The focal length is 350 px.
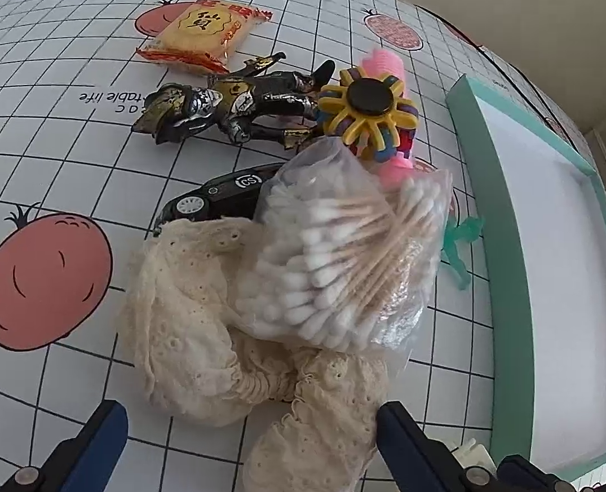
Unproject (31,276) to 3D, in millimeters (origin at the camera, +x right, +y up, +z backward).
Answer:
(-117, -8, -117)

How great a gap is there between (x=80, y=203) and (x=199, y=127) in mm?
66

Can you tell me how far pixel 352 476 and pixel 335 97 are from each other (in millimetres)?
132

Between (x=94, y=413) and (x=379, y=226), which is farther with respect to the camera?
(x=379, y=226)

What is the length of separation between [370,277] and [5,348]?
0.15m

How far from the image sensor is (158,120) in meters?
0.14

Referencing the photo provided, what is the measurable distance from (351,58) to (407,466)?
26.3cm

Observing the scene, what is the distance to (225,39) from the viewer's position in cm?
17.9

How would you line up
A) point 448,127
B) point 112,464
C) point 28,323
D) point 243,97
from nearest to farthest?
point 112,464
point 28,323
point 243,97
point 448,127

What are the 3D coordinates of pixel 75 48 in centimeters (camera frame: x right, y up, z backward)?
(-14.8, 15.1, -17.8)

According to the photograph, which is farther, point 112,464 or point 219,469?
point 219,469

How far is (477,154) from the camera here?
0.22 meters

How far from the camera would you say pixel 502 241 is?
18.5cm

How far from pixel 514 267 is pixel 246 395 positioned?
16.0 cm

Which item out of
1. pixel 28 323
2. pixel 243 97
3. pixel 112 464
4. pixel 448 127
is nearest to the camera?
pixel 112 464

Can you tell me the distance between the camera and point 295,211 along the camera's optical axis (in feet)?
0.35

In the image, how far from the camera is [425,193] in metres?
0.12

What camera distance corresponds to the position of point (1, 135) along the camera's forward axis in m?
0.14

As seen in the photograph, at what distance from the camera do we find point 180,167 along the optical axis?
0.521ft

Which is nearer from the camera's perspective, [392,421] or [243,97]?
[392,421]

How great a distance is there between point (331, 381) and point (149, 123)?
128 mm

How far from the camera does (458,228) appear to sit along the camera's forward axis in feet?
0.61

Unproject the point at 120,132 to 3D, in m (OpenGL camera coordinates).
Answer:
(-0.092, 0.064, -0.158)
